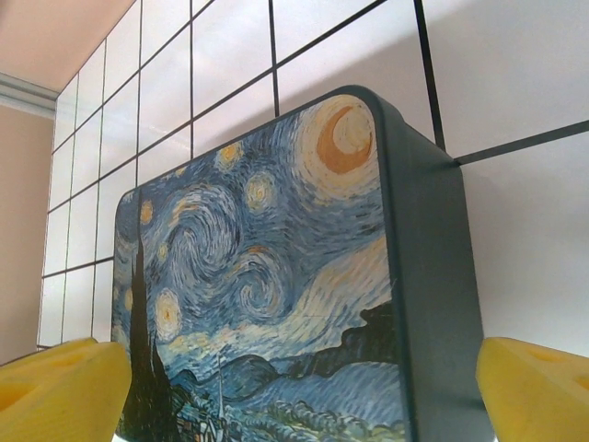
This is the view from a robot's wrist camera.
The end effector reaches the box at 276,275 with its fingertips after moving 1 cm to the left, 0 cm up and 3 cm forward.
